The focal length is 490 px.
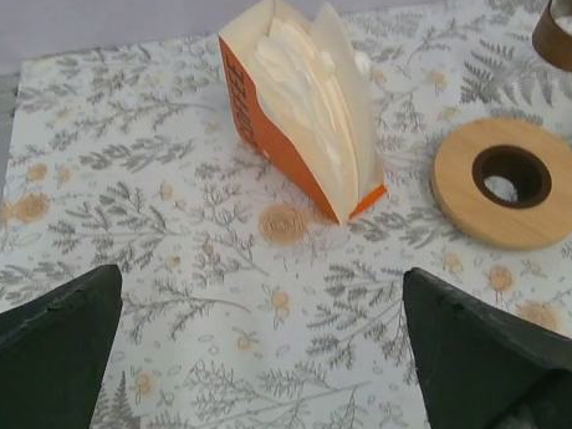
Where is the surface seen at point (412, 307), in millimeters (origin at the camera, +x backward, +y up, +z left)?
(-142, -27, -36)

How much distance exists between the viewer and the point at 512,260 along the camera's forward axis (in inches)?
15.22

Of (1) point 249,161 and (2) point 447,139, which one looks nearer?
(2) point 447,139

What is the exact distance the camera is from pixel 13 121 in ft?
1.60

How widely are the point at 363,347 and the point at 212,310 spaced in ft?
0.38

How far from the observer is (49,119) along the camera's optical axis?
1.531 feet

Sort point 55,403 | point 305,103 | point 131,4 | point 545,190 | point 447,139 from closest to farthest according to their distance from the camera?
1. point 55,403
2. point 305,103
3. point 545,190
4. point 447,139
5. point 131,4

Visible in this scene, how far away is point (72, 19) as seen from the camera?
47.7 cm

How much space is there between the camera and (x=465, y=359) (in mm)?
104

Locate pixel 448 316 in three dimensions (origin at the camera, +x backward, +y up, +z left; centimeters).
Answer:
(-11.4, -2.4, -3.7)

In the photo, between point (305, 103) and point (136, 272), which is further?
point (136, 272)

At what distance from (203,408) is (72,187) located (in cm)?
22.9

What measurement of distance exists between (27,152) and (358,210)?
1.027 ft

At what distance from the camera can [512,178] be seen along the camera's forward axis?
0.42 meters

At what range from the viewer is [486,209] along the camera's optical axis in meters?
0.38

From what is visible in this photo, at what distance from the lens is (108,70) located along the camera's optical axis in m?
0.50

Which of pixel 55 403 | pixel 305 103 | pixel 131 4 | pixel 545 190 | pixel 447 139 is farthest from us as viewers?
pixel 131 4

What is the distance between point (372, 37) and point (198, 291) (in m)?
0.32

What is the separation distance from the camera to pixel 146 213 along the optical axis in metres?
0.41

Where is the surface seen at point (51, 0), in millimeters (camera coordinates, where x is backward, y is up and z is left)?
(-456, 207, 227)

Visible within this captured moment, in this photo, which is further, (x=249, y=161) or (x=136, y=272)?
(x=249, y=161)

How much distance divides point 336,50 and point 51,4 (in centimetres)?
30.3

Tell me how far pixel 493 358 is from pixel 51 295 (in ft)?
0.32
